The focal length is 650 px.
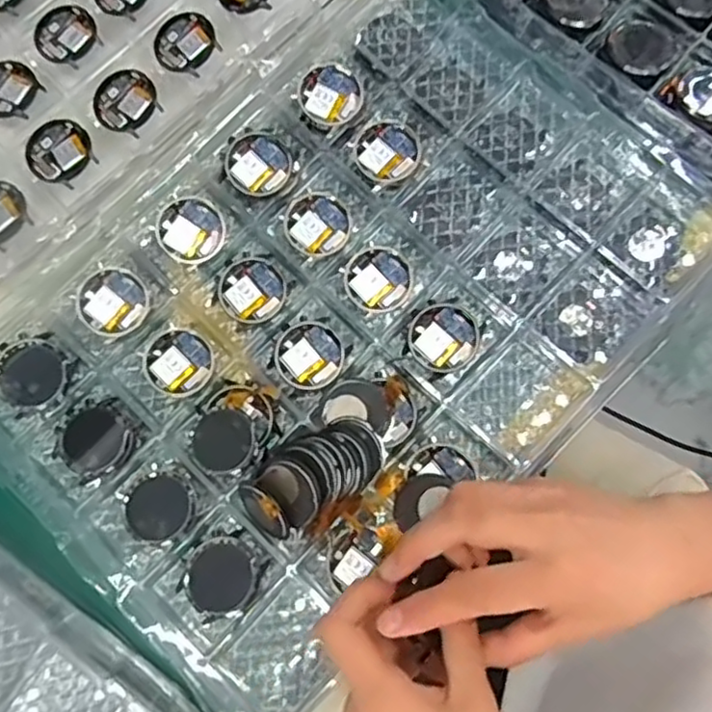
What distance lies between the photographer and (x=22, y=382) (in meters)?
0.39

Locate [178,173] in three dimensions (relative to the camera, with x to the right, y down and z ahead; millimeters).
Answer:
(-121, -124, 434)

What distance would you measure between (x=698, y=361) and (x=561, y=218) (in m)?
0.93

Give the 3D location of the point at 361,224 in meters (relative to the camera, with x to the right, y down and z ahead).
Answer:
(0.004, -0.091, 0.446)

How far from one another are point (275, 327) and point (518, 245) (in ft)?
0.56

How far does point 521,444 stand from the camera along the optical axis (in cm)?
41.2

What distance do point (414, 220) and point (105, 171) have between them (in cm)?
21.4

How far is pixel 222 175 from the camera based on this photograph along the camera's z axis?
43.6 centimetres

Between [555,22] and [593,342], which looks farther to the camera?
[555,22]

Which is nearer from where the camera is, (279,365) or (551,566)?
(551,566)

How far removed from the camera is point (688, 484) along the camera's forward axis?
2.067 feet

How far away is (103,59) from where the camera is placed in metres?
0.45

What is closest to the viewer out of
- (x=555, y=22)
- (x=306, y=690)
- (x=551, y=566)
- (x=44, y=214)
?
(x=551, y=566)

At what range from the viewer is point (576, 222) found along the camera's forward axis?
1.434 ft

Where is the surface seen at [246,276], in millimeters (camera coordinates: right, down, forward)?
(-74, -53, 431)

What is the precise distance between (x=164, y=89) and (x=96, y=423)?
23.2 centimetres

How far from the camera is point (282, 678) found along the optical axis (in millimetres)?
382

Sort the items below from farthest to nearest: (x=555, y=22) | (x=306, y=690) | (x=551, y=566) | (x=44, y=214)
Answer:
(x=555, y=22) → (x=44, y=214) → (x=306, y=690) → (x=551, y=566)

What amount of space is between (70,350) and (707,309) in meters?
1.18

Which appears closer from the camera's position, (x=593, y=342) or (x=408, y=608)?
(x=408, y=608)

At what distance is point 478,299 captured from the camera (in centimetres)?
43.3

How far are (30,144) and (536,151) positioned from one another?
0.35 meters

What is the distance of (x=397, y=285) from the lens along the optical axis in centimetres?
43.0
